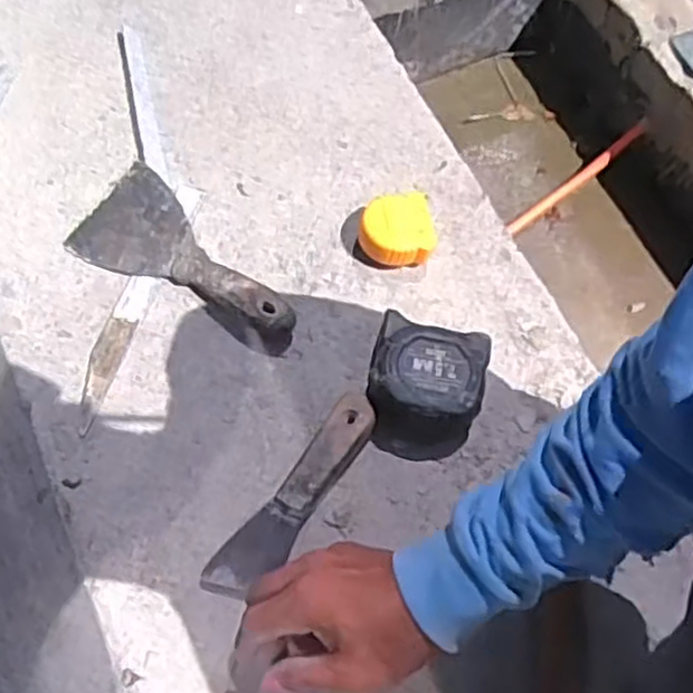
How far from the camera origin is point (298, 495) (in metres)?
0.57

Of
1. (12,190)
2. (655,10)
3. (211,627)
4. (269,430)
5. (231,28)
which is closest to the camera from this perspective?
(211,627)

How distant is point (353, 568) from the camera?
0.46 meters

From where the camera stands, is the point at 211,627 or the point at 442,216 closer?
the point at 211,627

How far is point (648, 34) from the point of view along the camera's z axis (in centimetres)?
148.5

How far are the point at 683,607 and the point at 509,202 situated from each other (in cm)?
115.0

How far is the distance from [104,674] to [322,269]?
13.82 inches

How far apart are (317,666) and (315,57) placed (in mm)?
547

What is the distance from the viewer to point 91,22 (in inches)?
30.12

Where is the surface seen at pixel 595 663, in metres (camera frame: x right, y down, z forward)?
(0.176, 0.225, 0.576)

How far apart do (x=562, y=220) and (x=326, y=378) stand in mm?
1067

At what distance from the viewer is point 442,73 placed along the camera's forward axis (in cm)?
170.6

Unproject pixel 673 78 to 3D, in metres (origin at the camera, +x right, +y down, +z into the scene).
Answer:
(0.569, -0.467, 1.462)

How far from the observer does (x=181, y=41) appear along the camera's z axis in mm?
755

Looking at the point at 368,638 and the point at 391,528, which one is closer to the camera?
the point at 368,638

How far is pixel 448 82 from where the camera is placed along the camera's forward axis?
5.532 feet

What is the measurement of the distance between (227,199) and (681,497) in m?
0.44

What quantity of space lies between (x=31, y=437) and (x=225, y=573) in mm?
183

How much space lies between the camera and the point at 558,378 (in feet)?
2.12

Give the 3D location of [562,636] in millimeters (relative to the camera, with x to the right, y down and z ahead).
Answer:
(154, 207, 578)

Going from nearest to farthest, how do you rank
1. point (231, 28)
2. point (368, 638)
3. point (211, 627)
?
point (368, 638) < point (211, 627) < point (231, 28)

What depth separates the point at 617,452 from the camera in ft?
1.31

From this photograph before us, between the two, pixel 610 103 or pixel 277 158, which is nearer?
pixel 277 158
